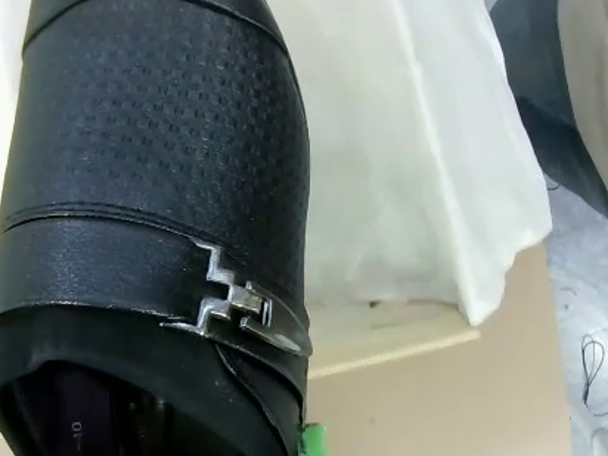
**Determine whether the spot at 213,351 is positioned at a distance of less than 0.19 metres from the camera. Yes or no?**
Yes

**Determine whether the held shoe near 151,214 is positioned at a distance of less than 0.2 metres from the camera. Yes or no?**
Yes

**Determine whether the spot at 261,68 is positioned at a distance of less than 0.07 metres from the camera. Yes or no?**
No

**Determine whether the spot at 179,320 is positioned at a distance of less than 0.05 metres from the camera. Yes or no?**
No

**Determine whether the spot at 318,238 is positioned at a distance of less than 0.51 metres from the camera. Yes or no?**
Yes

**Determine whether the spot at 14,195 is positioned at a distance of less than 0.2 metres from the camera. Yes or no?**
Yes

